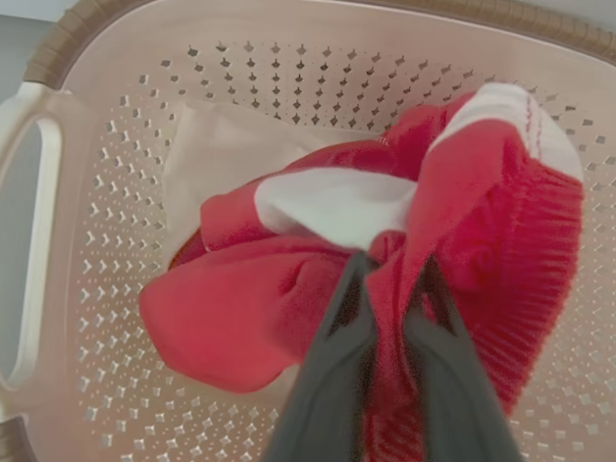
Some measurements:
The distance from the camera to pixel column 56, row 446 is 198 millimetres.
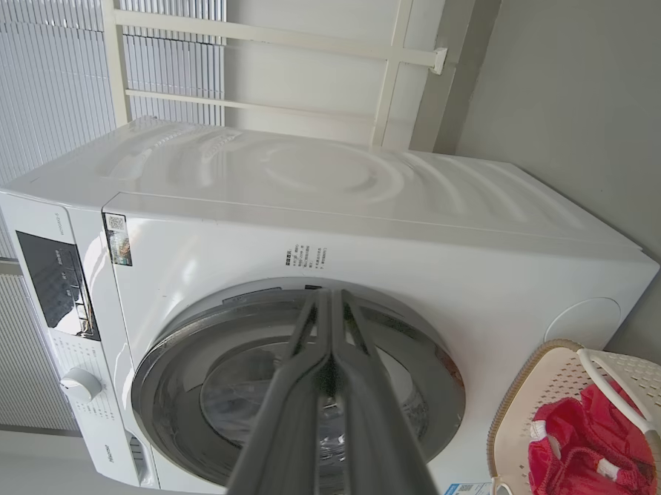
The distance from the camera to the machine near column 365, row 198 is 553 millimetres.
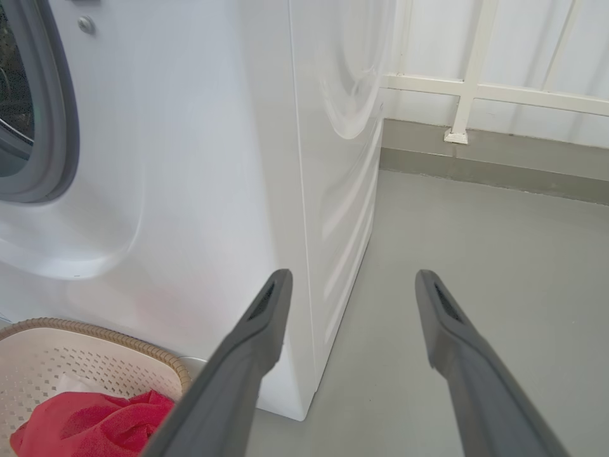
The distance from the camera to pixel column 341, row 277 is 467 millimetres.
